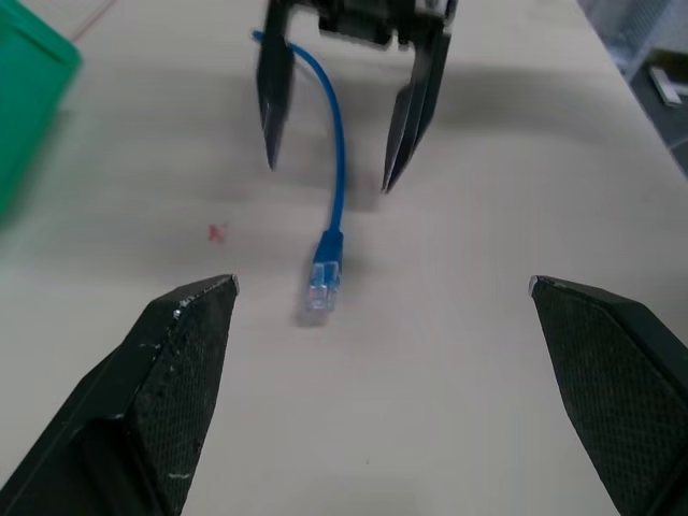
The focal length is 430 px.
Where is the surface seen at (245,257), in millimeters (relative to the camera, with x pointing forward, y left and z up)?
(181, 42, 1)

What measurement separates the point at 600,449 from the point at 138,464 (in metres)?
0.08

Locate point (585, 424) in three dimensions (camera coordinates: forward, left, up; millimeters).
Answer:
(80, -46, -31)

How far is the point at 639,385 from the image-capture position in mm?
66

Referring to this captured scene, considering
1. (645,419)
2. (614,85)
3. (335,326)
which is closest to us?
(645,419)

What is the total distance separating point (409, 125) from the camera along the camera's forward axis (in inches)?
7.19

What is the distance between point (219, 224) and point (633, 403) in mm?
165

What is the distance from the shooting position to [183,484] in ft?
0.23

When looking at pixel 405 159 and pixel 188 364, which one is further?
pixel 405 159

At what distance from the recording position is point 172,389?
0.07m

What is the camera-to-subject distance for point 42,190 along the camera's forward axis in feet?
0.65

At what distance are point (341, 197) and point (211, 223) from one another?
0.06 m

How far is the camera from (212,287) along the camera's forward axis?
0.09 m

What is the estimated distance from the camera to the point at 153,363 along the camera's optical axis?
2.43 inches

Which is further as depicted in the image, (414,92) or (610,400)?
(414,92)

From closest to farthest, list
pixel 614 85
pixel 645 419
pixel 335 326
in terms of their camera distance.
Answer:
pixel 645 419 < pixel 335 326 < pixel 614 85

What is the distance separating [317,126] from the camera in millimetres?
237

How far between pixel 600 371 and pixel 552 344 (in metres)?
0.02

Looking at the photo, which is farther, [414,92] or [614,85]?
[614,85]

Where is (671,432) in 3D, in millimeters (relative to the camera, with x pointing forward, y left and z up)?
(59, -46, -25)

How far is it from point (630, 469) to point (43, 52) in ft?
0.87

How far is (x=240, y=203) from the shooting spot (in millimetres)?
199

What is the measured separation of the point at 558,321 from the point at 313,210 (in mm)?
131
